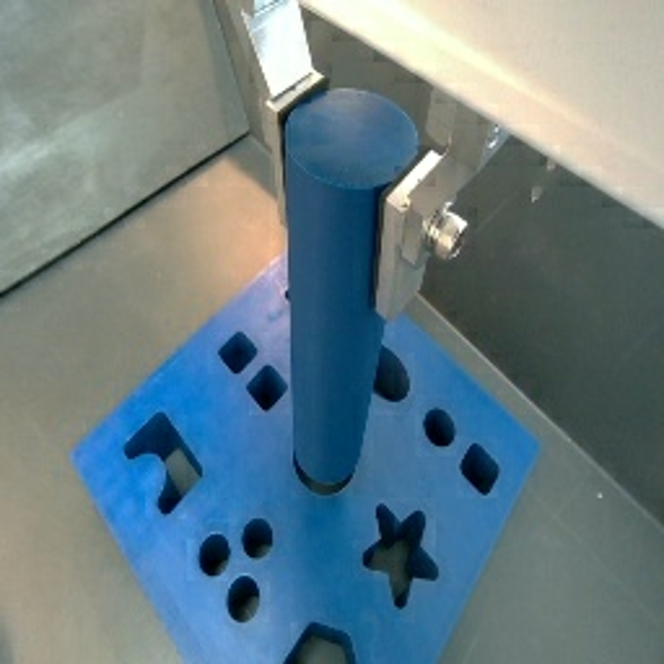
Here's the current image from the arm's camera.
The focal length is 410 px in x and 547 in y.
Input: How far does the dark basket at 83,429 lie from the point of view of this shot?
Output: This image doesn't seem to have a dark basket in it.
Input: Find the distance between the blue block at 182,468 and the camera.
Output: 12.2 inches.
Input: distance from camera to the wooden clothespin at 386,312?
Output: This image doesn't seem to have a wooden clothespin in it.
